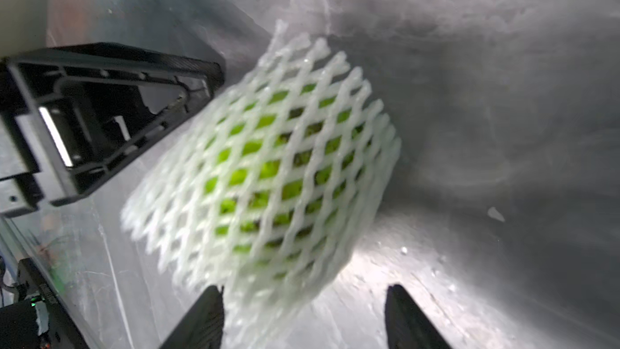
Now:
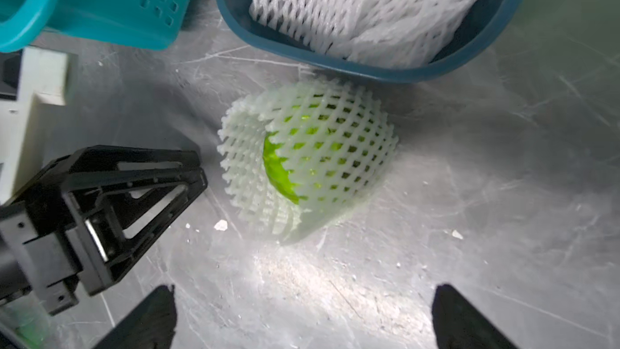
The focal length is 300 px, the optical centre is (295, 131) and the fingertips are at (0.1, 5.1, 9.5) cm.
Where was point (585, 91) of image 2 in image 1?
out of view
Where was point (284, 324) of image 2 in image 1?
[264, 310]
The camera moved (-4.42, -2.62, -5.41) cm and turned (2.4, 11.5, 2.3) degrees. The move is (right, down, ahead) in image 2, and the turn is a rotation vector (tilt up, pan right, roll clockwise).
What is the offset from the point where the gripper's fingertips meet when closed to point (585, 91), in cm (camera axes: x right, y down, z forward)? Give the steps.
Same point in image 1: out of view, so can't triangulate
Estimated depth ≈ 16.4 cm
Right of the camera ≈ 15.9 cm
Down from the camera ≈ -2.0 cm
Offset = (right, down, depth) − fingertips = (15.9, -2.0, 16.4) − (0.1, 5.1, 9.5) = (15.8, -7.1, 6.9) cm
Would the fingertips close on that exact spot? no
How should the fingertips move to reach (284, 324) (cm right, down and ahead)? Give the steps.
Same point in image 1: (264, 310)
Lens distortion: small
Without the rotation = (264, 310) rotated by (-2.4, -11.5, -2.3) degrees = (207, 338)
Disparity in x = 207 − 284 = -77 px
Pixels from centre = 207 − 295 = -88 px
Depth = (focal length × move right − pixels from centre × move ahead) / disparity = (300 × (-4.42) − (-88) × (-5.41)) / (-77) = (-1326 − 476.08) / (-77) = -1802.08 / (-77) = 23.4 cm
Right of the camera ≈ -0.9 cm
Down from the camera ≈ 14.1 cm
Offset = (right, down, depth) − fingertips = (-0.9, 14.1, 23.4) − (0.1, 5.1, 9.5) = (-1.0, 9.0, 13.9) cm
Would the fingertips close on that exact spot? no
